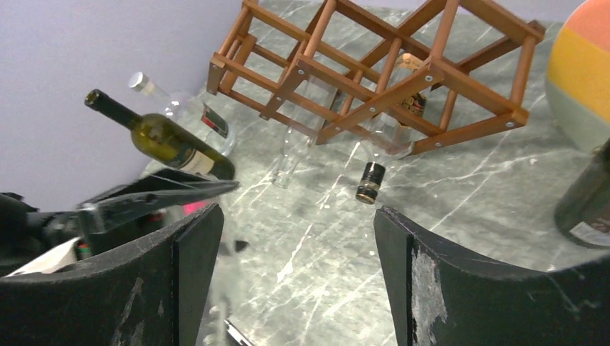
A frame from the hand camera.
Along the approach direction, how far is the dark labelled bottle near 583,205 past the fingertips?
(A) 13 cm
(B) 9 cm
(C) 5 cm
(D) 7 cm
B
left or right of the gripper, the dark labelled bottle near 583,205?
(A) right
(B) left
A
